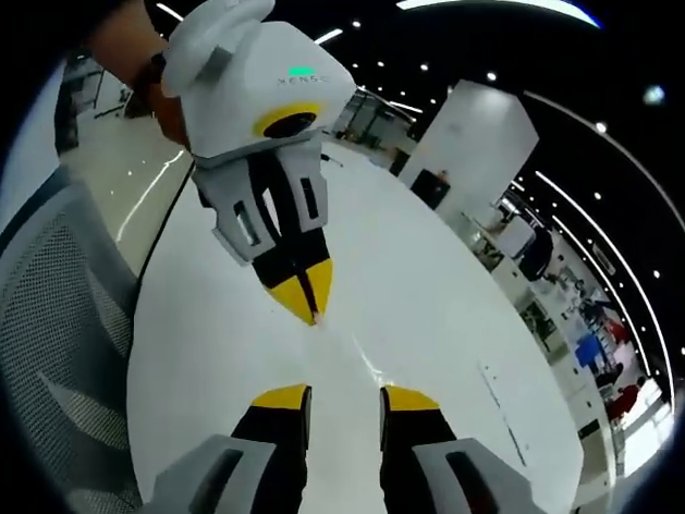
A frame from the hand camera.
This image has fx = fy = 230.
**What's the straight distance from pixel 321,441 over to the faint sheen at pixel 349,345 (metres)?**
Approx. 0.14 m.

**Work out how far the faint sheen at pixel 349,345 is from the camera's viewpoint. Report lengths in metres.**
Approx. 0.31 m.

**depth of pixel 522,236
Report lengths in metres.**
Approx. 1.66 m.

**If you stretched a string from pixel 456,191 straight to pixel 303,396, how long would it be (metres)?**
Approx. 2.49 m.

**How far back from the lens is pixel 303,396 (metres)?**
Approx. 0.08 m.

**For the log: distance between pixel 522,236 and pixel 482,249 (metres)?**
Approx. 1.45 m.

**In terms of distance to the camera, which is greater: pixel 482,249 or pixel 456,191?**
Pixel 482,249.

**Tell me whether pixel 474,120 is closer to the camera than pixel 321,441. Answer yes or no.**
No.

